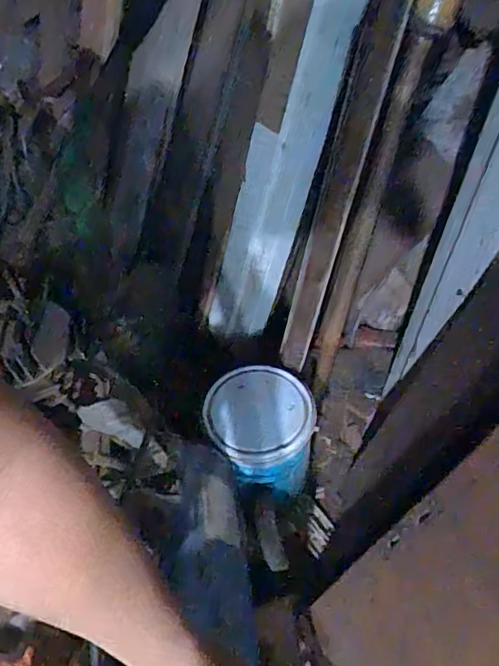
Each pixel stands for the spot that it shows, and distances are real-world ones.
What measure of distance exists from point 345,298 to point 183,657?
0.940 metres

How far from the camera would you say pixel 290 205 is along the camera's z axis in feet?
3.122

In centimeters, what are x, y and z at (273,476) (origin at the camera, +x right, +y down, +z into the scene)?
(3.9, 22.9, 85.2)

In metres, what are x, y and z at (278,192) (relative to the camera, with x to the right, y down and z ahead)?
(0.050, -0.246, 0.937)

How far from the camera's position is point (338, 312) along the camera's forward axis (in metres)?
1.203

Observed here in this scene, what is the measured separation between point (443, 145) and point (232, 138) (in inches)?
22.40

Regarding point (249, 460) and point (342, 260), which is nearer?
point (249, 460)

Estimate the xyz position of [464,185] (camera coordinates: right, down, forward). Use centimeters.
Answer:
(30.5, -20.9, 75.9)

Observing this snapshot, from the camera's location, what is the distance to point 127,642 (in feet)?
1.163

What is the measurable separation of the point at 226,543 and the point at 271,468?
5.97 inches

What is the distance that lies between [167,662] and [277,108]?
0.708m

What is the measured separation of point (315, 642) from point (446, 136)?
101.8 cm

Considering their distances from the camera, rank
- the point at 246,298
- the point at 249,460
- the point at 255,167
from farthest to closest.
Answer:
the point at 246,298 → the point at 255,167 → the point at 249,460

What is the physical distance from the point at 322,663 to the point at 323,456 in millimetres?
372

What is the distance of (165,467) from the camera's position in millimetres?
624

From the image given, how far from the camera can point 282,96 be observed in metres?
0.764

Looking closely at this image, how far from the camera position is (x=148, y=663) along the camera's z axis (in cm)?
37.0

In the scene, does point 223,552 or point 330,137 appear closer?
point 223,552

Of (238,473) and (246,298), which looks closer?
(238,473)

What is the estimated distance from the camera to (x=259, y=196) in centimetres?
95.4

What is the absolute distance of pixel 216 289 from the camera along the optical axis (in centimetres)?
109.4

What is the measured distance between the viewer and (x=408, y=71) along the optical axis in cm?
80.3

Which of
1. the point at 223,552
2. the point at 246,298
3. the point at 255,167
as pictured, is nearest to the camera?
the point at 223,552
